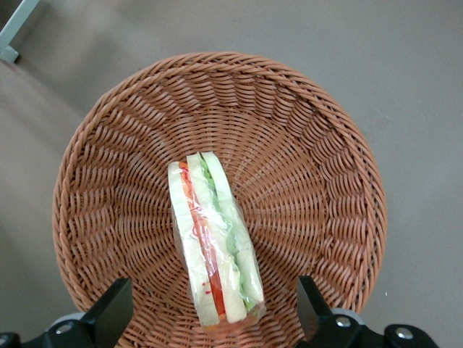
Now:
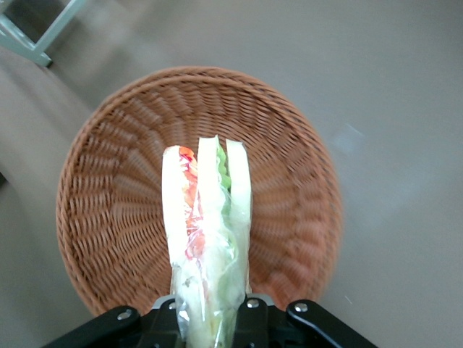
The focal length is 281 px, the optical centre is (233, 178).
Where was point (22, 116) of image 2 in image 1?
out of view
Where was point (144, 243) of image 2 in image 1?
[157, 260]
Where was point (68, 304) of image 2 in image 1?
hidden
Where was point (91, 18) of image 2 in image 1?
out of view
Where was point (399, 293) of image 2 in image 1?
[436, 281]
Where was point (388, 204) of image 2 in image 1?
[420, 190]
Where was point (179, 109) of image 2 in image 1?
[186, 103]
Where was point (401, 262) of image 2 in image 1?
[436, 249]
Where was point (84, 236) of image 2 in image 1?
[89, 261]
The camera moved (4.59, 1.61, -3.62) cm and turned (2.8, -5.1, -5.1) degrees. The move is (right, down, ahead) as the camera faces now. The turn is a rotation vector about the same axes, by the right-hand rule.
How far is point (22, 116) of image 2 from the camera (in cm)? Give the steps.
Same point in image 1: out of view, so can't triangulate
Depth by eye ≈ 37.0 cm
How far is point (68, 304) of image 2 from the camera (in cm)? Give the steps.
Same point in image 1: hidden, so can't triangulate
Depth by eye ≈ 35.3 cm
